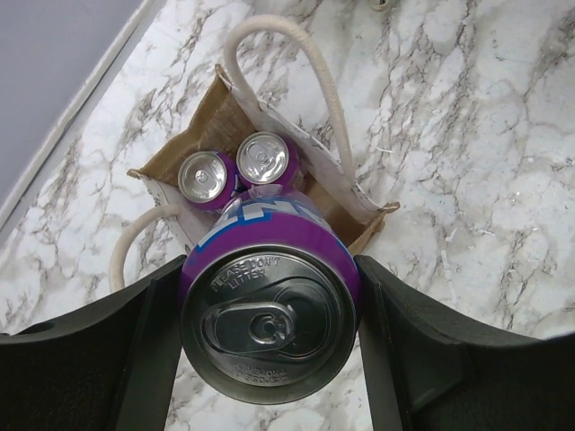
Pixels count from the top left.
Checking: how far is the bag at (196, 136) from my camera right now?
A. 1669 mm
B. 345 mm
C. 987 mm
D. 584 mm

B

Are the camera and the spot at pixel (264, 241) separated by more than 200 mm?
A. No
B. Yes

A

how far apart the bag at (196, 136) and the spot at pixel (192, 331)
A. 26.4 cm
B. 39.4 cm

A

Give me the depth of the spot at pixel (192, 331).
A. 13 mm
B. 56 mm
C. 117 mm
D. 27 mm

C

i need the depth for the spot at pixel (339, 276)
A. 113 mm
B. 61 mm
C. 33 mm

A

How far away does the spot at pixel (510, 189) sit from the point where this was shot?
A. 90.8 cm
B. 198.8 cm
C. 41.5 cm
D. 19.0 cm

C

